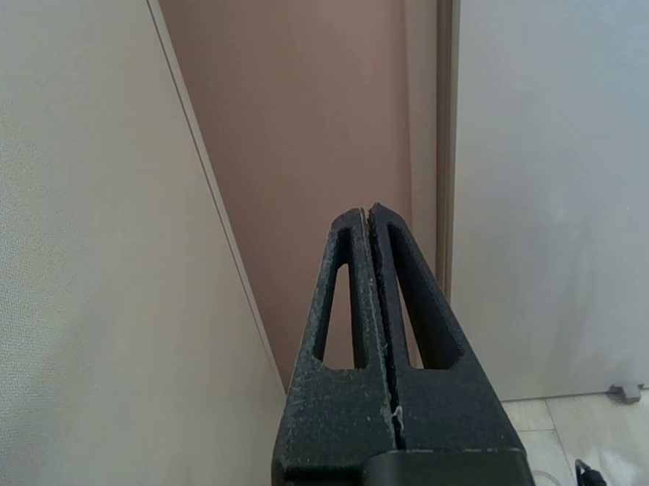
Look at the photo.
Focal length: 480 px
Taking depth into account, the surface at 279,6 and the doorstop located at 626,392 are 79.9 cm apart.
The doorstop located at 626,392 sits 78.6 cm from the camera.
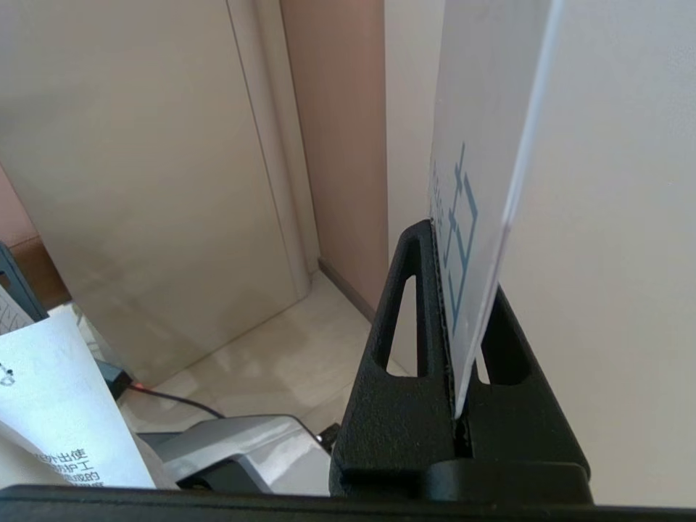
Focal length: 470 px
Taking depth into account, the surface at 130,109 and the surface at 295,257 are 48.5 cm apart.
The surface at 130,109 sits 72.3 cm from the camera.
